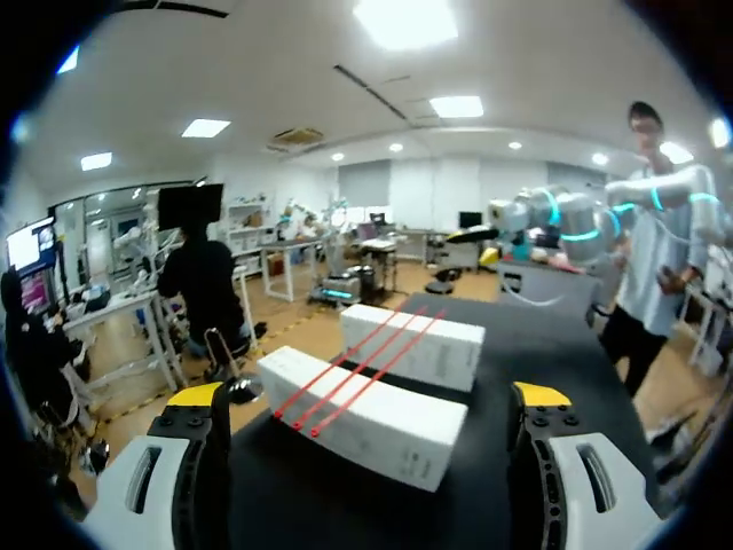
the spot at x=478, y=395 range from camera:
38.0 cm
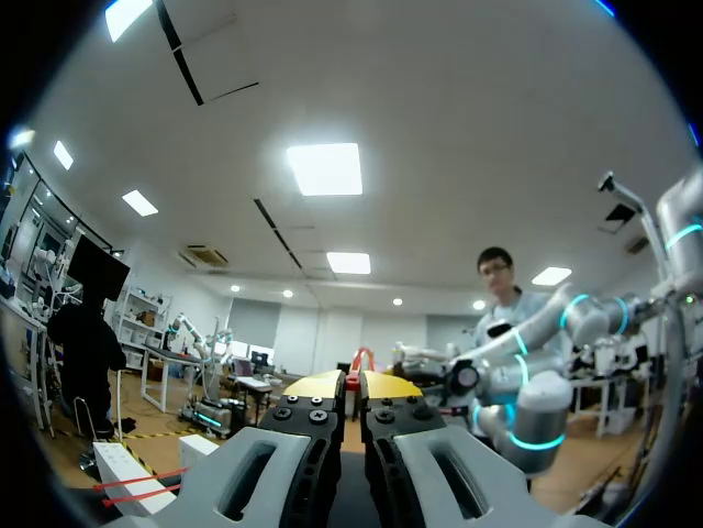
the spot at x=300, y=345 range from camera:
464.3 cm
